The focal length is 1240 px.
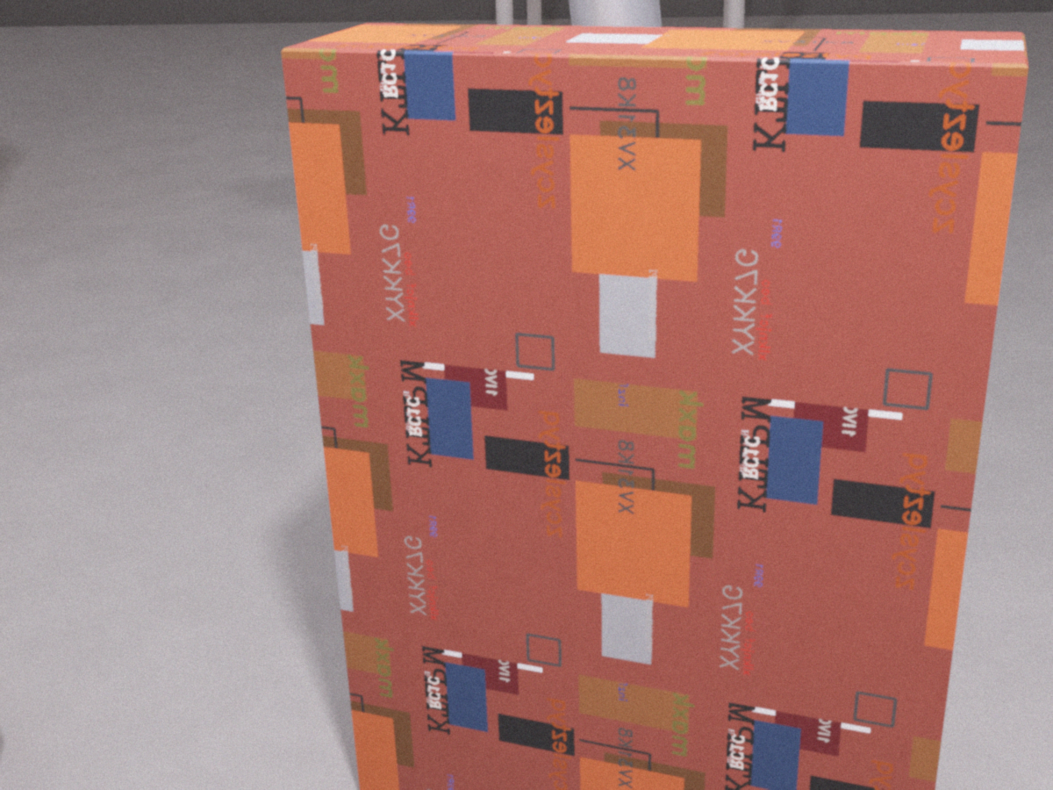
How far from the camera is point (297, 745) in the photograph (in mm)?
499

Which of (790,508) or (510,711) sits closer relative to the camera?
(790,508)

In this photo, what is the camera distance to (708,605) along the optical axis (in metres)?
0.38

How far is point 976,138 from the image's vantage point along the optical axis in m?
0.31

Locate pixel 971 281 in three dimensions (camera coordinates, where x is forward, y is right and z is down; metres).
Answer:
(0.320, 0.114, -0.029)

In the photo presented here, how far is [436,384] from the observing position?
386mm

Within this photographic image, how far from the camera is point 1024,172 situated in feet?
4.27

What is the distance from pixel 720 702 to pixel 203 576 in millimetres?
314

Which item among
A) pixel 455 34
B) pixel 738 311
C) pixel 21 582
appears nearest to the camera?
pixel 738 311

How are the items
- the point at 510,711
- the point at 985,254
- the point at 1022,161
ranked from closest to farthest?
the point at 985,254, the point at 510,711, the point at 1022,161

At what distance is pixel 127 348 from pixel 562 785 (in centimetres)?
59.3

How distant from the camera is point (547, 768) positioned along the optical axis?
43.2cm

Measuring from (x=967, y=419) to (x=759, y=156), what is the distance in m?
0.09

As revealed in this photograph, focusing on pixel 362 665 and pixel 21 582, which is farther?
pixel 21 582

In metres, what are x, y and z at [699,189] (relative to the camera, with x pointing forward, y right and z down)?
(0.334, 0.046, -0.055)

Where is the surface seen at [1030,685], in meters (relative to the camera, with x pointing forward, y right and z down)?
(0.520, 0.211, 0.121)

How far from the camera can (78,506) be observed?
689 mm

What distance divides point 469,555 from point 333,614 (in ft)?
0.65

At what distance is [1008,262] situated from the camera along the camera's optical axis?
3.381 feet

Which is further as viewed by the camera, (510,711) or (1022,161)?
(1022,161)

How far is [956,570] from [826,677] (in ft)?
0.18

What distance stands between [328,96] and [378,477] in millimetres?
123

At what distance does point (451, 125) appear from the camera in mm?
350
